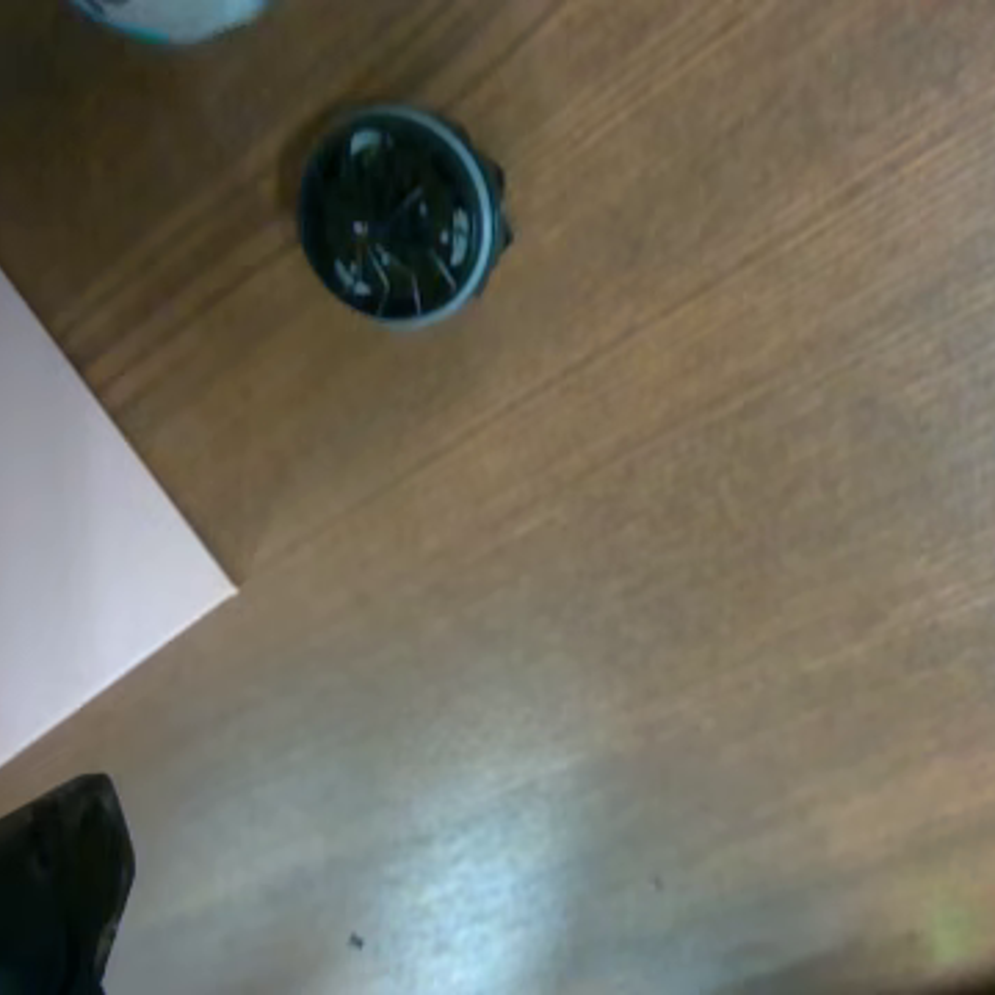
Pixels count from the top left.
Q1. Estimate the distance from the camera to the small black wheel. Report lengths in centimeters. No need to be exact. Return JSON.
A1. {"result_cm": 22}

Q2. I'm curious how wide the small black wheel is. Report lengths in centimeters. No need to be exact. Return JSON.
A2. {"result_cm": 5}

